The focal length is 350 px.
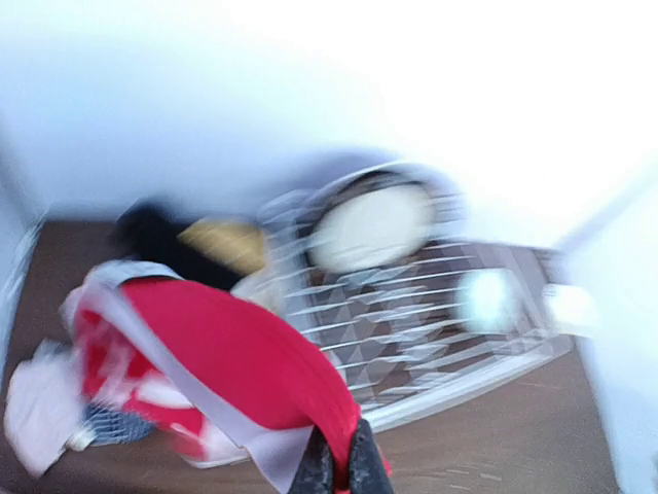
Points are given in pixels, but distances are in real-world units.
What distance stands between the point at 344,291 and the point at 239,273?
0.173m

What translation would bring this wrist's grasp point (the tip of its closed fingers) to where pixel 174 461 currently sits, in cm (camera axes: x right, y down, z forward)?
(-20.5, 20.2, 25.2)

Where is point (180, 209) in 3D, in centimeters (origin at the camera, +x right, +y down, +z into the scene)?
(-24.9, -7.4, 50.1)

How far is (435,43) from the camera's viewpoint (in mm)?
365

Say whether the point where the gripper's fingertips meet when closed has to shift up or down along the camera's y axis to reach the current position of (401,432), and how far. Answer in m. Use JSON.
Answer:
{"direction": "down", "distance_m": 0.209}

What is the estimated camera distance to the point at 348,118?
44.0 centimetres

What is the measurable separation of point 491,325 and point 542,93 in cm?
44.6

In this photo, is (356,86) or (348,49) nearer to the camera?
(348,49)

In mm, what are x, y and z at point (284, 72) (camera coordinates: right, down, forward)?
(-65, -218, 367)

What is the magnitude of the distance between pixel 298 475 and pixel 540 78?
0.577m

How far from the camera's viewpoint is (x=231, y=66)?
0.344m

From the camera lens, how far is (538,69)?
409 millimetres

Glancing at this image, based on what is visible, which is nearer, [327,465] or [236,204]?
[327,465]

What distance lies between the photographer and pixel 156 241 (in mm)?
472

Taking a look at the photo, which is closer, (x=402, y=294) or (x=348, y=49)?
(x=348, y=49)

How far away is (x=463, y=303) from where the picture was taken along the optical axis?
62.7 centimetres

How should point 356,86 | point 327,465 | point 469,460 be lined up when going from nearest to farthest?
point 327,465 → point 356,86 → point 469,460

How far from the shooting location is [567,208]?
732 mm

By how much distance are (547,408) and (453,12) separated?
70.5 cm

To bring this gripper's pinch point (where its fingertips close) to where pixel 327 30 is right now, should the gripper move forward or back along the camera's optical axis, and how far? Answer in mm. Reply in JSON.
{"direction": "forward", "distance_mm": 241}

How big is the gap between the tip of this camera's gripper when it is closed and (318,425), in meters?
0.013

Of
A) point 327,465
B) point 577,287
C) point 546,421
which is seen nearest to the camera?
point 327,465

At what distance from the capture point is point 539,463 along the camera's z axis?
0.489 m

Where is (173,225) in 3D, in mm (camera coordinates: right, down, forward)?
(-260, -48, 500)

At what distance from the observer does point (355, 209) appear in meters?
0.447

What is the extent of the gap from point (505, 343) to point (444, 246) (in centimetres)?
24.3

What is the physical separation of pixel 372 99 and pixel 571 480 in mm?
777
